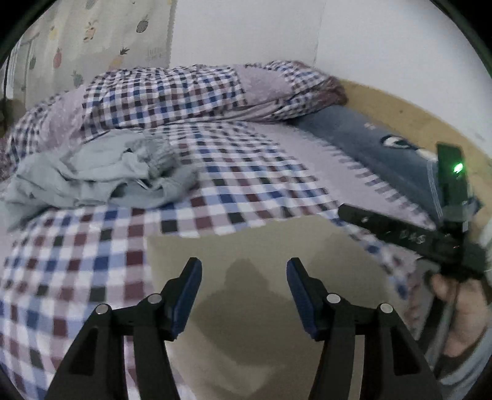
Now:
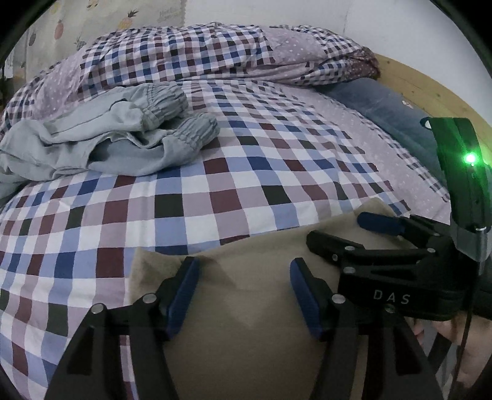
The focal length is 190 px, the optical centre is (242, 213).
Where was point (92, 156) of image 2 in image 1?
[112, 194]
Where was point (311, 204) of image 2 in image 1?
[261, 222]
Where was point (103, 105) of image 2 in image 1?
[110, 150]
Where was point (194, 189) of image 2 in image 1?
[184, 217]
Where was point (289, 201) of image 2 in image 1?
[246, 221]
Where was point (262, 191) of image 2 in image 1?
[228, 216]
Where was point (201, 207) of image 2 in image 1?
[189, 227]
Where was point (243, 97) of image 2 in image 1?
[219, 142]
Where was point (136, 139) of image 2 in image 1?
[144, 184]
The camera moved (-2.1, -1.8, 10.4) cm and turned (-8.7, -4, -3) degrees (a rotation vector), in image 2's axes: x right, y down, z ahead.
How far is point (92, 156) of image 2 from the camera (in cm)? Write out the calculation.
In image 1: (112, 194)
Lens distortion: too large to triangulate
Estimated depth: about 15.8 cm
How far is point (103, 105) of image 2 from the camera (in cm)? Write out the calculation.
In image 1: (110, 150)
Lens distortion: too large to triangulate
Estimated depth: about 19.1 cm
